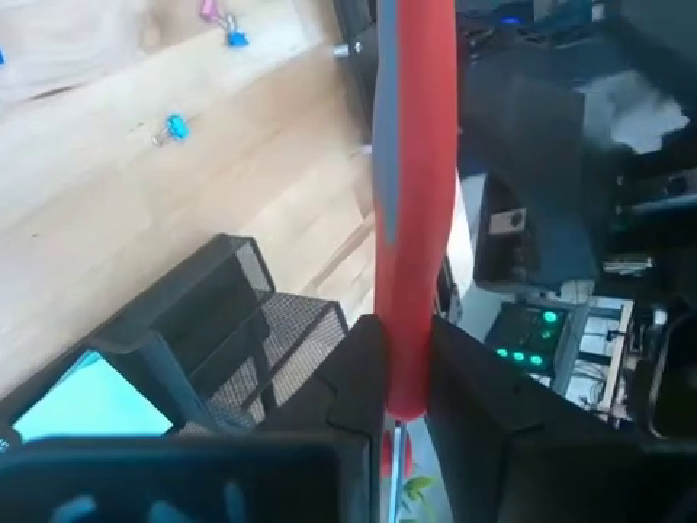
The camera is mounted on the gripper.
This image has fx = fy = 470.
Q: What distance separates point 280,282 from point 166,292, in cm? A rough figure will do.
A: 14 cm or so.
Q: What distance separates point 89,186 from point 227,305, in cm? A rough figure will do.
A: 13 cm or so.
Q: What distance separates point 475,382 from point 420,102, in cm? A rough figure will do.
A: 5 cm or so.
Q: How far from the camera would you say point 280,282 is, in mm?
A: 438 mm, roughly.
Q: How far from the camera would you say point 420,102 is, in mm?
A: 75 mm or so.
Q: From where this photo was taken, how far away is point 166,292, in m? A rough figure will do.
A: Point 166,292 sits about 0.32 m away.
